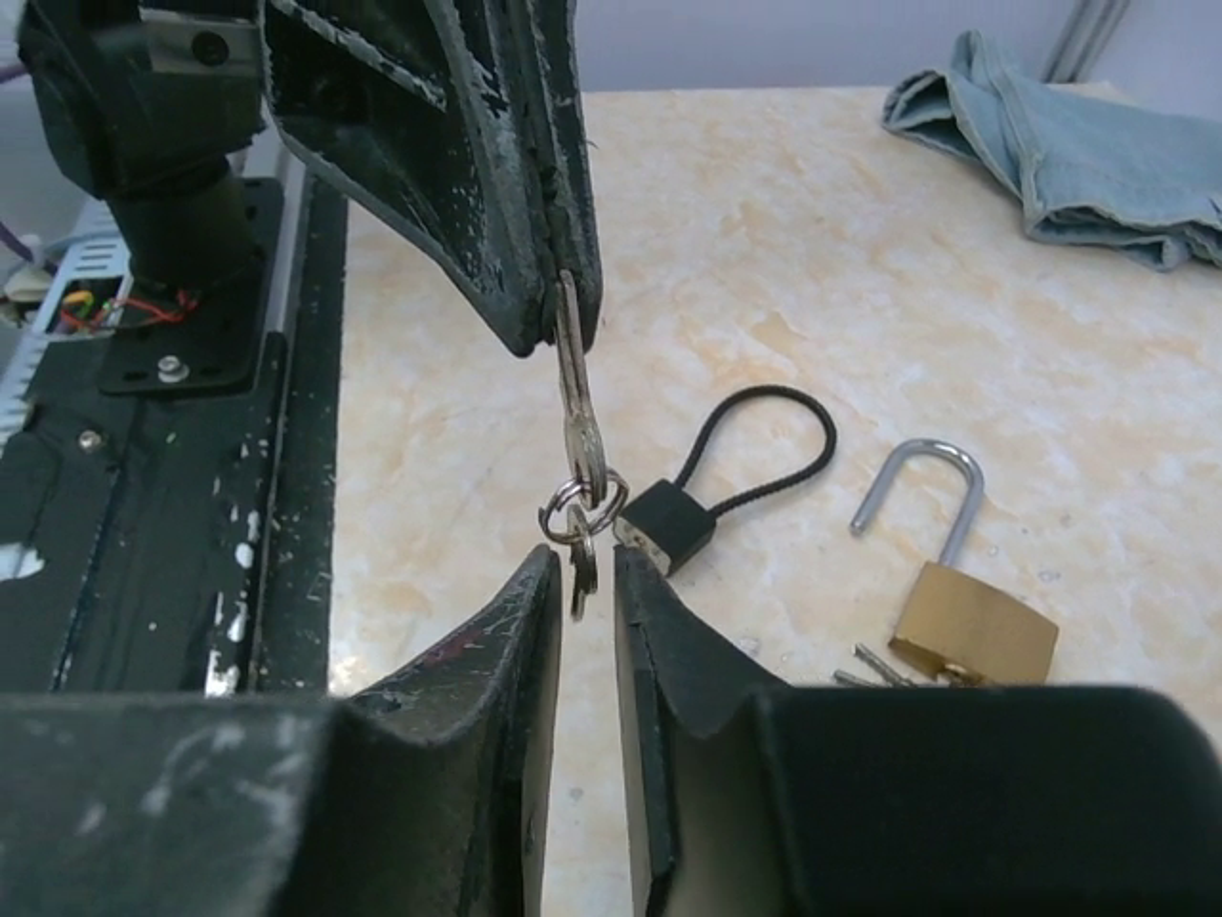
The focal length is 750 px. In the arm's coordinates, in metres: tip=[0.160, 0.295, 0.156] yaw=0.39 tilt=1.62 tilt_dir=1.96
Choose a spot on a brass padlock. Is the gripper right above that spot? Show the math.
Brass padlock: pixel (961, 629)
Spot straight below the gripper: (559, 810)
Offset right in the picture ≈ 0.154 m
Offset up in the picture ≈ 0.063 m
Picture right, in the arm's axes = (cos(yaw), sin(yaw)) = (cos(0.39), sin(0.39)) = (0.925, 0.380)
Picture up, in the arm's axes = (-sin(yaw), cos(yaw)) = (-0.380, 0.925)
Move = offset right × picture right + offset up × picture up = 0.154 × (0.925, 0.380) + 0.063 × (-0.380, 0.925) = (0.119, 0.117) m
Goal = tip + move = (0.160, 0.295) + (0.119, 0.117) = (0.279, 0.412) m
Length of the move = √(0.119² + 0.117²) = 0.167 m
Lined up (within 0.02 m)? 0.167 ≥ 0.02, so no
